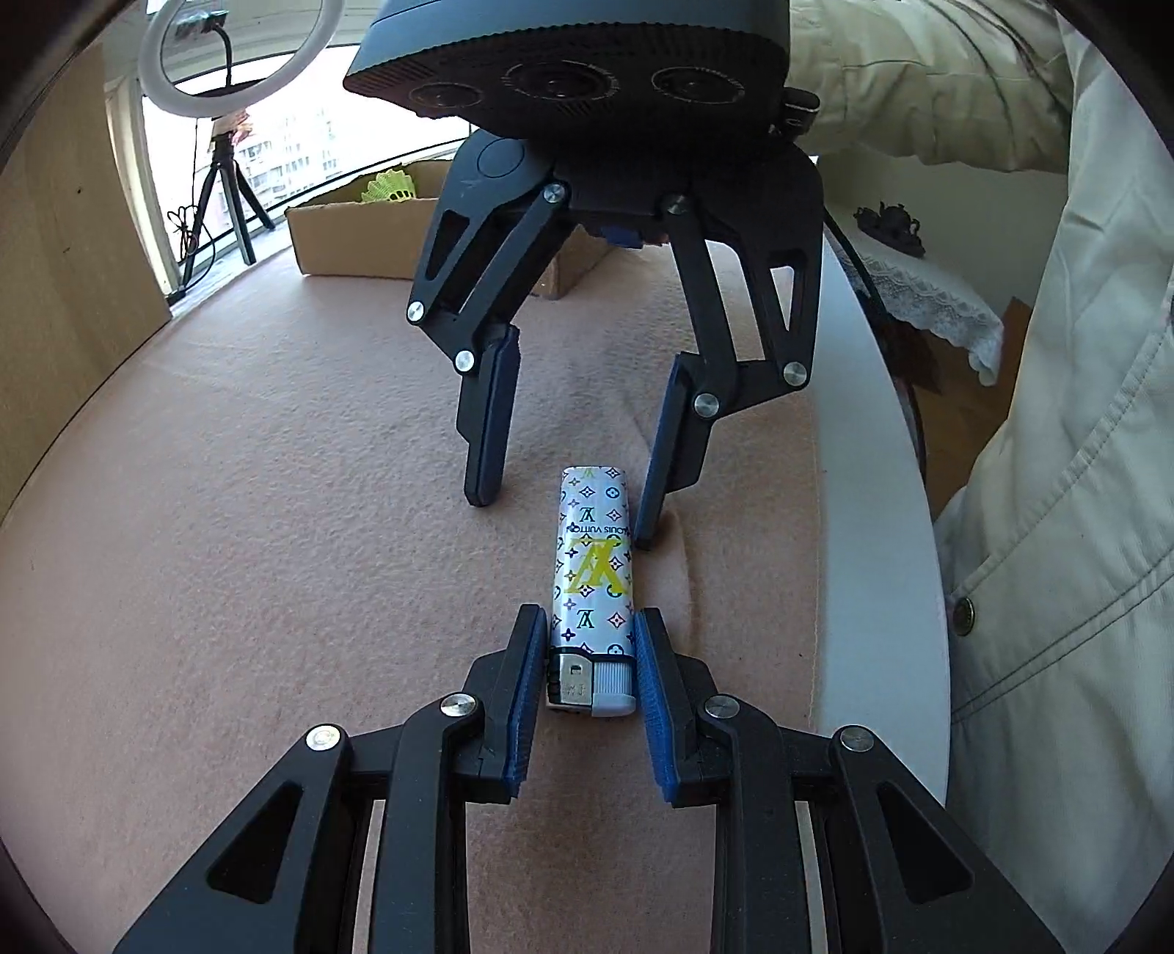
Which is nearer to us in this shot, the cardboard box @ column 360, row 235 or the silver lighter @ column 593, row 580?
the silver lighter
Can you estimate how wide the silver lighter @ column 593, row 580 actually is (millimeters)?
23 mm
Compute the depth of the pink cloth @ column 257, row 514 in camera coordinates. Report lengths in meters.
0.148 m
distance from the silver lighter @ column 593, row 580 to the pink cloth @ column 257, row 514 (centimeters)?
13.8 cm
